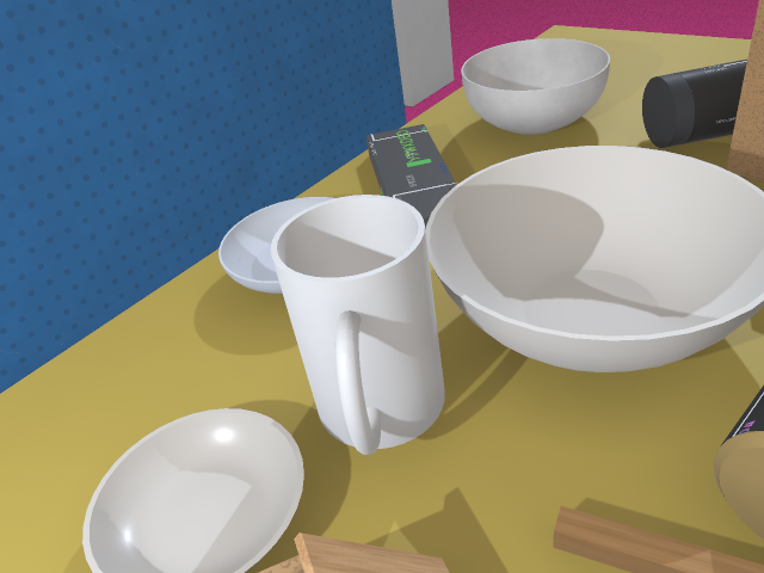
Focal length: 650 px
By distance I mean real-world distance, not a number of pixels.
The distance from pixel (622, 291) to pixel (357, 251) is 17.5 cm.
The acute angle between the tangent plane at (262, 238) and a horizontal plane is 38 degrees.
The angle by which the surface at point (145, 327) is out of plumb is 90 degrees.
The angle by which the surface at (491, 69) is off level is 75 degrees.
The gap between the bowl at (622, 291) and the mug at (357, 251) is 0.9 cm.
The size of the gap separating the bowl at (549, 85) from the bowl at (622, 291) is 12.7 cm.
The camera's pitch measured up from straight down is 53 degrees.
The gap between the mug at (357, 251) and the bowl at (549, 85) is 27.0 cm.
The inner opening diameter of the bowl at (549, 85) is 12.9 cm.
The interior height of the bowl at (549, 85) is 5.0 cm.
